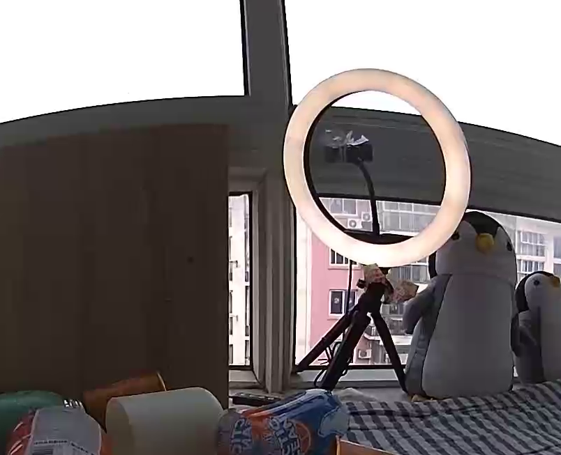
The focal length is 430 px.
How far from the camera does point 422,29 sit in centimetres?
76.4

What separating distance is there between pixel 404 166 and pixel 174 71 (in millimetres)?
402

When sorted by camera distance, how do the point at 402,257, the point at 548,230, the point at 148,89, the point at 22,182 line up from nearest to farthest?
the point at 402,257
the point at 22,182
the point at 148,89
the point at 548,230

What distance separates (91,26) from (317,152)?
1.561 ft

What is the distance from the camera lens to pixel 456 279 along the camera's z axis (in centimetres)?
61.9

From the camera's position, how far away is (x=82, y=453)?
0.224m

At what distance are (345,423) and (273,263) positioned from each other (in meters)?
0.300

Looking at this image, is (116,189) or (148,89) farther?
(148,89)

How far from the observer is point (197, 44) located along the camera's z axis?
2.286ft

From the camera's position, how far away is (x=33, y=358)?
52.9cm

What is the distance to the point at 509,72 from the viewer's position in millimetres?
780

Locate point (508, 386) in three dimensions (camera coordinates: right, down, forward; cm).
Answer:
(37.0, 22.0, 57.8)

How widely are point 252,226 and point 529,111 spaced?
63.5 centimetres

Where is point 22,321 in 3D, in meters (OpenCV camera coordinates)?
(-0.377, 0.124, 0.539)

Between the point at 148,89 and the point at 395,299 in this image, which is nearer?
the point at 395,299

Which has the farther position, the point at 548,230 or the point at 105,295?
the point at 548,230

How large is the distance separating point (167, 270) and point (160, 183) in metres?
0.127

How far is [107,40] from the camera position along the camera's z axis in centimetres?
68.6

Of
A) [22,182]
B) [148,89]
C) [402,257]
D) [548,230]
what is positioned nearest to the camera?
[402,257]

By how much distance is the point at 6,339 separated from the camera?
53.1 cm

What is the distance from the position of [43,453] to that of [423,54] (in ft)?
2.775

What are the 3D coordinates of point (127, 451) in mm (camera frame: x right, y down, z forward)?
(-130, 191, 316)

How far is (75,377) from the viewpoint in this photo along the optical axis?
1.737ft
